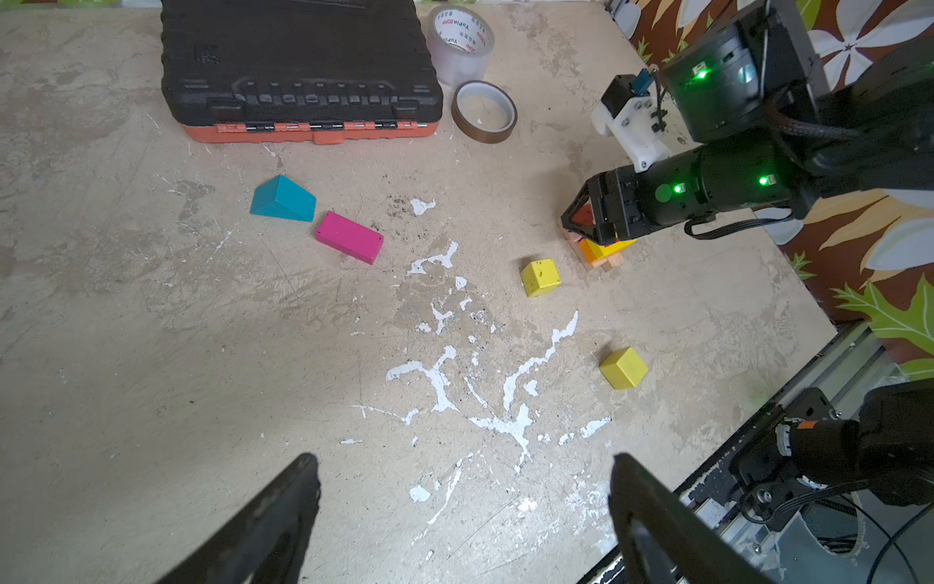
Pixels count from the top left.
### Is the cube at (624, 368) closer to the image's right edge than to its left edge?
yes

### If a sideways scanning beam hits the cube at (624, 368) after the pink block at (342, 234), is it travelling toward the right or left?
right

